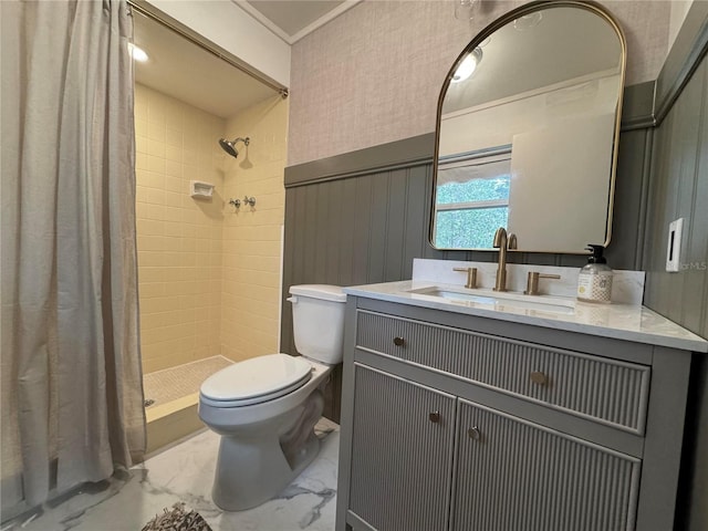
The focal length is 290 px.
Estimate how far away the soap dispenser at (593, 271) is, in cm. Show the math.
Opposite edges: (598, 244), (593, 302)
Real span ≈ 17.8 cm
Span in the image = √((598 - 593)² + (302 - 244)²) = 58 px
Distance from the camera = focal length · real span / span in the image = 290 · 17.8 / 58 = 89.0 cm
